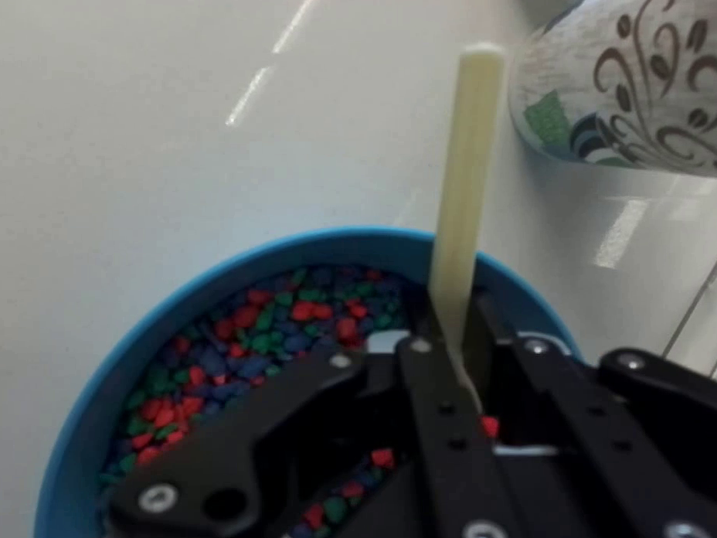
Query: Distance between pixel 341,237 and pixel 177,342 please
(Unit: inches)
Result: 2 in
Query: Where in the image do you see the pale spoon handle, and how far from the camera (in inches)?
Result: 466,178, 6 in
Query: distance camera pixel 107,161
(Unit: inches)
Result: 8 in
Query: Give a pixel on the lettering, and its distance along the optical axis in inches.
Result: No lettering in this image
